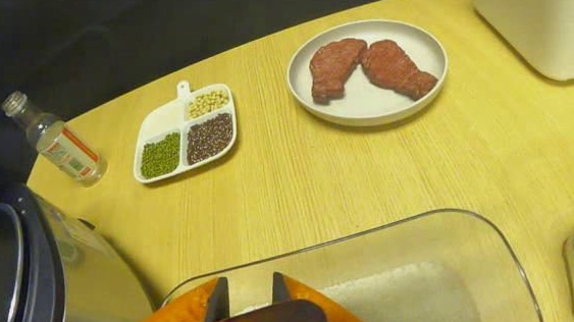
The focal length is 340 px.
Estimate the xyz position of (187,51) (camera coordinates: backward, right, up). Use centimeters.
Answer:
(-57.3, -18.8, 23.8)

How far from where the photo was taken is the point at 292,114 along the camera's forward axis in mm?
412

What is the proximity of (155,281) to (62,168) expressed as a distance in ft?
0.883

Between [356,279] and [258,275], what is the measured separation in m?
0.091

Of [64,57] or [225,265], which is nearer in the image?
[225,265]

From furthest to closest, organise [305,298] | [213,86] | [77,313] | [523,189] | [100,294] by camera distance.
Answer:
[213,86], [523,189], [100,294], [77,313], [305,298]

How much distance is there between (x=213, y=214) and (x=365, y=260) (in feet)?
0.572

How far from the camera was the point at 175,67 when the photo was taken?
59.4cm

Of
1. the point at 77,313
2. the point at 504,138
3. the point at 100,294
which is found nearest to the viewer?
the point at 77,313

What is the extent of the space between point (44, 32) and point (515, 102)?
772 mm

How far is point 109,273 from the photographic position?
228 mm

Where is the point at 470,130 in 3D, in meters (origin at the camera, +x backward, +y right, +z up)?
(-0.311, 0.198, 0.034)

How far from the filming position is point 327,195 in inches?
12.68

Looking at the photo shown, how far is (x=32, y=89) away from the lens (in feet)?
1.756

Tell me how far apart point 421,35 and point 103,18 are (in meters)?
0.534

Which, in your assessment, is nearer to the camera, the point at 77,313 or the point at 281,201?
the point at 77,313

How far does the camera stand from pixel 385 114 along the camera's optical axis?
1.075 ft

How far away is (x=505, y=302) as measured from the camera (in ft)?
0.635

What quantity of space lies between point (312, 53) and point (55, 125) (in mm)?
391

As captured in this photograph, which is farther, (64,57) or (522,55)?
(64,57)

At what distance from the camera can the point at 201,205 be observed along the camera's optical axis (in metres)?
0.363

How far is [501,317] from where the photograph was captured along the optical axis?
0.615 ft

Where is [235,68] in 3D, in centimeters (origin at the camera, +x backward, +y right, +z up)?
(-52.7, -8.6, 17.7)
